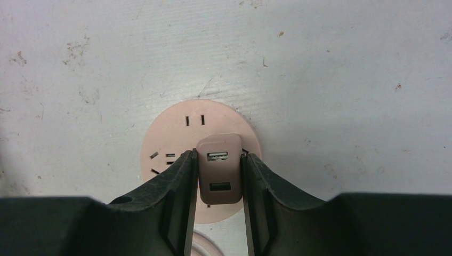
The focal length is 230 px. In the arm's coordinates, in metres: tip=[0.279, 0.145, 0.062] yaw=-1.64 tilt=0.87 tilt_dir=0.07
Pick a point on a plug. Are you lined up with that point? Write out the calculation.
Plug: at (218, 149)
Where the gripper would land if it went straight down: (219, 155)
Error right in the image ≈ 0.002 m
Error up in the image ≈ 0.006 m
Image right, in the arm's axes = (cos(yaw), sin(yaw)) = (cos(-1.64), sin(-1.64)) = (-0.069, -0.998)
Image up, in the arm's axes = (-sin(yaw), cos(yaw)) = (0.998, -0.069)
Move = error right × image right + error up × image up = 0.002 × (-0.069, -0.998) + 0.006 × (0.998, -0.069) = (0.006, -0.002) m
Goal = tip + move = (0.279, 0.145) + (0.006, -0.002) = (0.285, 0.143) m
Distance to move = √(0.006² + (-0.002)²) = 0.006 m
Lined up (within 0.02 m)? 0.006 < 0.02, so yes
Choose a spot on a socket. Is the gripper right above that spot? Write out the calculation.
Socket: at (195, 119)
Where the gripper would land if it went straight down: (219, 155)
Error right in the image ≈ -0.026 m
Error up in the image ≈ 0.024 m
Image right, in the arm's axes = (cos(yaw), sin(yaw)) = (cos(-1.64), sin(-1.64)) = (-0.069, -0.998)
Image up, in the arm's axes = (-sin(yaw), cos(yaw)) = (0.998, -0.069)
Move = error right × image right + error up × image up = -0.026 × (-0.069, -0.998) + 0.024 × (0.998, -0.069) = (0.026, 0.024) m
Goal = tip + move = (0.279, 0.145) + (0.026, 0.024) = (0.305, 0.169) m
Distance to move = √(0.026² + 0.024²) = 0.035 m
Lined up (within 0.02 m)? 0.035 ≥ 0.02, so no
